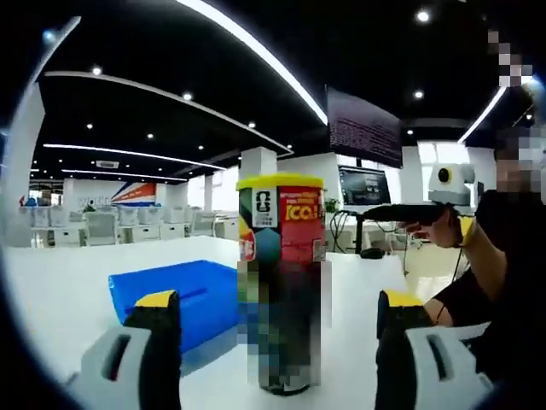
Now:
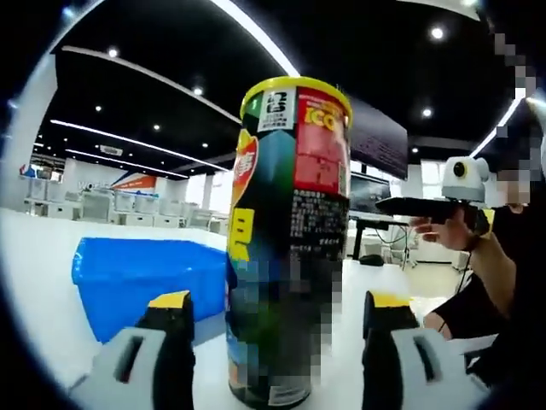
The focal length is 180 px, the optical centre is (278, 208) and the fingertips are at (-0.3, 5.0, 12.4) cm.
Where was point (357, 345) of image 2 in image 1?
[355, 334]
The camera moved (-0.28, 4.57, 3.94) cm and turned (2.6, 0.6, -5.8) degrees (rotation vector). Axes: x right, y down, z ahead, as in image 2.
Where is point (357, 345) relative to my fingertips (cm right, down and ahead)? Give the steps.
In image 1: (355, 334)
Lens distortion: too large to triangulate
Depth by eye ~ 14.4 cm
Right of the camera ~ 8.9 cm
Down from the camera ~ 15.6 cm
Offset = (right, down, depth) - fingertips = (8.9, 15.6, 14.4) - (-0.3, 5.0, 12.4) = (9.2, 10.6, 2.0) cm
Is that point where the fingertips would close? no
